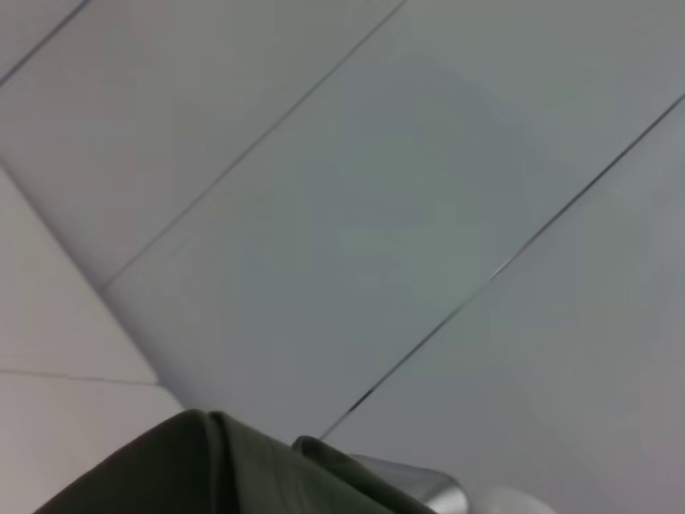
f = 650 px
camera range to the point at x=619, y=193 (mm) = 893
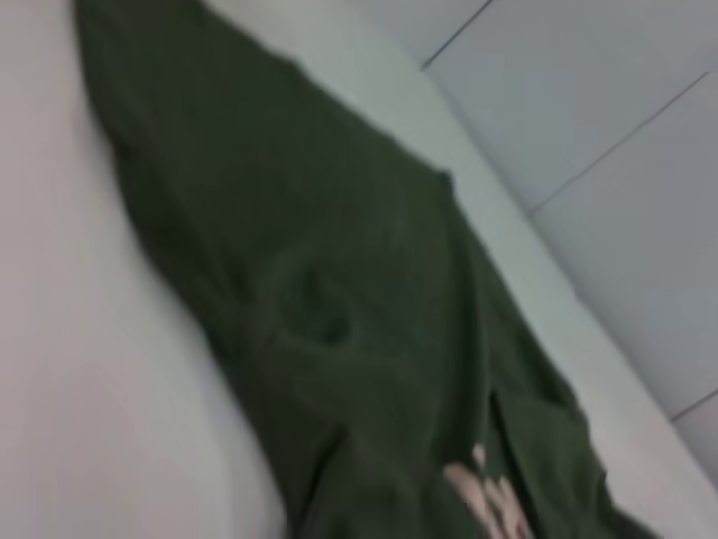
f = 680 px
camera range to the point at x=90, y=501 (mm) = 220
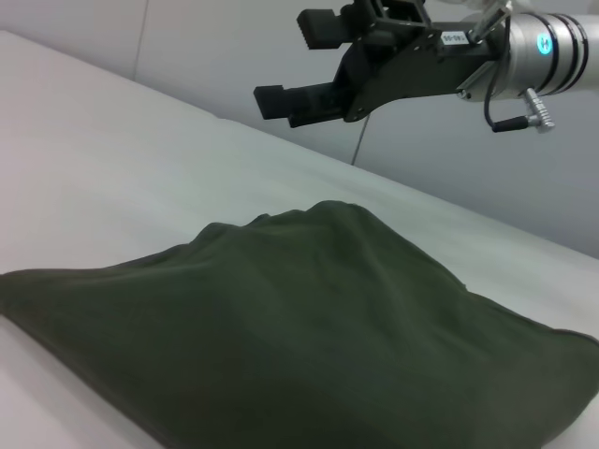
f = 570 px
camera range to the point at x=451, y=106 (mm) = 793
